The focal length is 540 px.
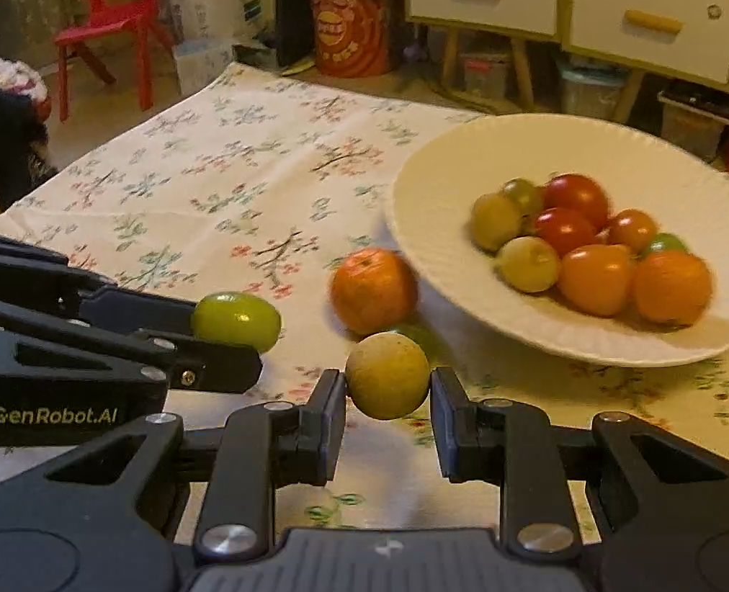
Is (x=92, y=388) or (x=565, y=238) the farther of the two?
(x=565, y=238)

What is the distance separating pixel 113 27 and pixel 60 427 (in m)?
1.545

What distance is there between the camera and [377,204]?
33.4cm

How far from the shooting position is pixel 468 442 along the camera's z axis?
0.320 ft

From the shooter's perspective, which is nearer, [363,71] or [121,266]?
[121,266]

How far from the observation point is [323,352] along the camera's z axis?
0.256m

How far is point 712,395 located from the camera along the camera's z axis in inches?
8.13

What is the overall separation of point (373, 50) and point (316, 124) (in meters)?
1.072

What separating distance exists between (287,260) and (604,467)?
9.78 inches

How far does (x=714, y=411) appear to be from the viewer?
200 mm

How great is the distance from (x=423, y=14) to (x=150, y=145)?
3.108 feet

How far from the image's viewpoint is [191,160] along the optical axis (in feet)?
1.333

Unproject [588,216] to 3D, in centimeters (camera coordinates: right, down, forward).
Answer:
(11.9, -4.1, 26.5)

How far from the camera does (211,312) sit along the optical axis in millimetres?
195

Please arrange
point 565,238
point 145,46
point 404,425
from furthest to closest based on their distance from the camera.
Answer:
1. point 145,46
2. point 565,238
3. point 404,425

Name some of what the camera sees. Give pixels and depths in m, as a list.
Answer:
- tan round fruit (388, 374): 0.139 m

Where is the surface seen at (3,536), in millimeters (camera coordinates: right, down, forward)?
(-44, 30, 50)

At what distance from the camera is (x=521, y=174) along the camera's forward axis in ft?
1.036
